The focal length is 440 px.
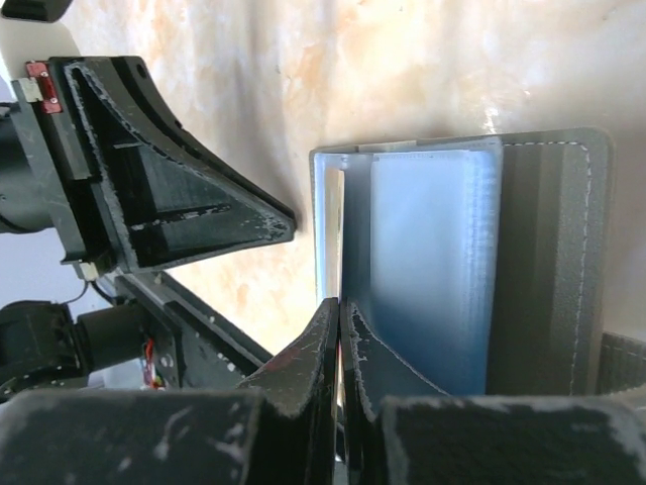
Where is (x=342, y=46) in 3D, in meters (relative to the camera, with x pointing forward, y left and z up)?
(0.192, -0.009, 0.086)

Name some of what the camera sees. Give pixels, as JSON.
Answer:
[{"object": "holder", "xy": [550, 263]}]

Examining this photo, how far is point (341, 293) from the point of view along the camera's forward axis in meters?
0.147

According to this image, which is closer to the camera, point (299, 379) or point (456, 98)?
point (299, 379)

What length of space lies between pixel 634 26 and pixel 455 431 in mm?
125

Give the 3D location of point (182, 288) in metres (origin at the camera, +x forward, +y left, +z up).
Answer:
(0.423, 0.133, -0.044)

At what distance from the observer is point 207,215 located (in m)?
0.225

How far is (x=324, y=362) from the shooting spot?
0.092m

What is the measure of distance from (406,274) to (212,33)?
0.237 m

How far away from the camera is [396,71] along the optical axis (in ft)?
0.559

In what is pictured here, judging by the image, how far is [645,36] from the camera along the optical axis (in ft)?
0.345

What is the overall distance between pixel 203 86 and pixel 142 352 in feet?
1.029

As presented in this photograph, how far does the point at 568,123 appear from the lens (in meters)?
0.123

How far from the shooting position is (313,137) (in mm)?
219

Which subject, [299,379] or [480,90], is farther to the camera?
[480,90]

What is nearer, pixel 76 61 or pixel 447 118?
pixel 447 118

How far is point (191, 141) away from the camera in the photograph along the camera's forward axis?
23.4 centimetres

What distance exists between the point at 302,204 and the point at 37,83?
4.93 inches
